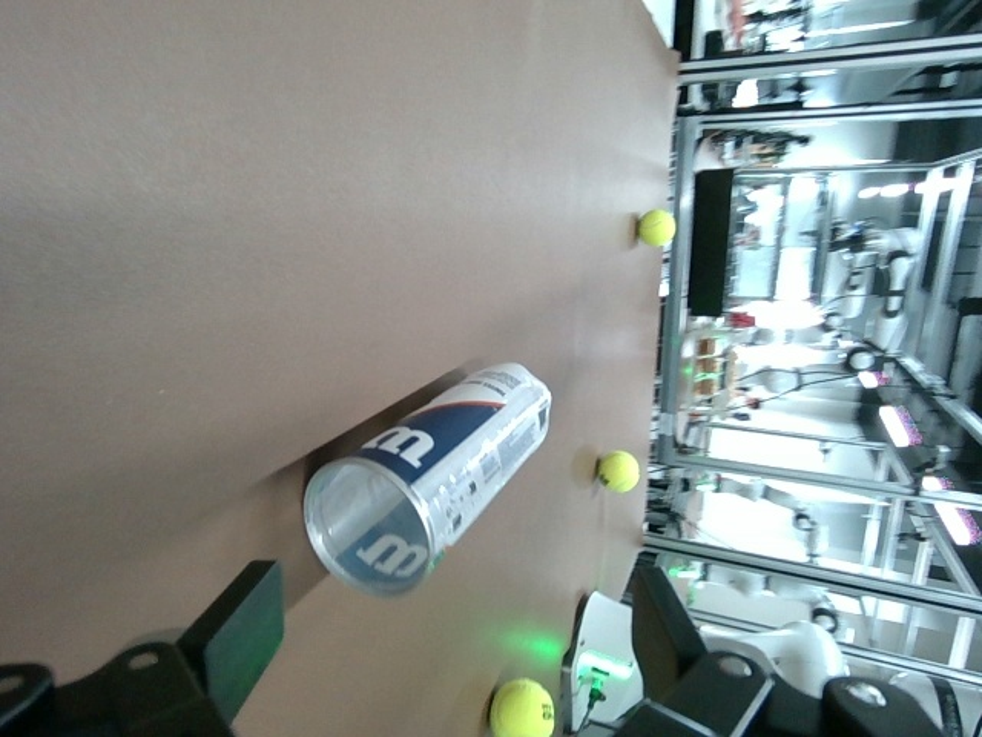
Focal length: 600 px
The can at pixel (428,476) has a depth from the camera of 30.1 cm.
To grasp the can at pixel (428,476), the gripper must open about 6.9 cm.
